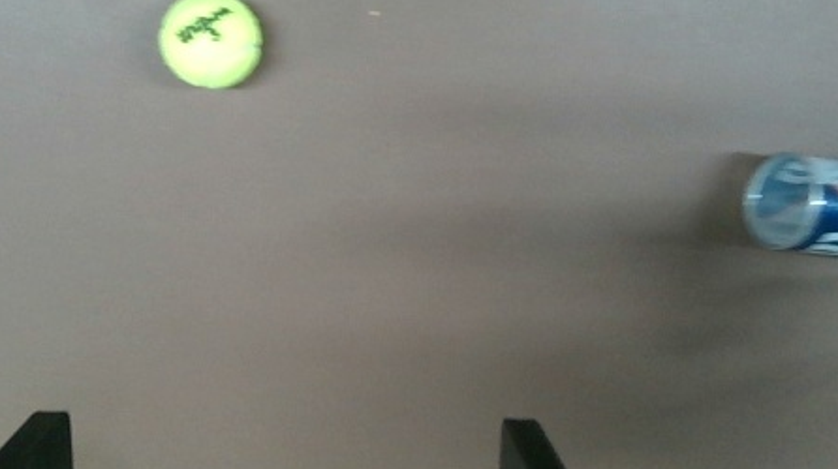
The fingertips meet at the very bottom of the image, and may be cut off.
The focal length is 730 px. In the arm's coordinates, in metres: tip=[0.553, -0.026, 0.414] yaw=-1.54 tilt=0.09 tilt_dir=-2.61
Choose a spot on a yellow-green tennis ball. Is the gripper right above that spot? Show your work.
Yellow-green tennis ball: pixel (211, 40)
Where the gripper would land: (297, 176)
Gap right in the image ≈ -0.055 m
Gap up in the image ≈ 0.105 m
Image right, in the arm's axes = (cos(yaw), sin(yaw)) = (cos(-1.54), sin(-1.54)) = (0.031, -1.000)
Image up, in the arm's axes = (-sin(yaw), cos(yaw)) = (1.000, 0.031)
Move = gap right × image right + gap up × image up = -0.055 × (0.031, -1.000) + 0.105 × (1.000, 0.031) = (0.103, 0.058) m
Goal = tip + move = (0.553, -0.026) + (0.103, 0.058) = (0.656, 0.032) m
Distance to move = √(0.103² + 0.058²) = 0.118 m
Lined up (within 0.02 m)? 0.118 ≥ 0.02, so no
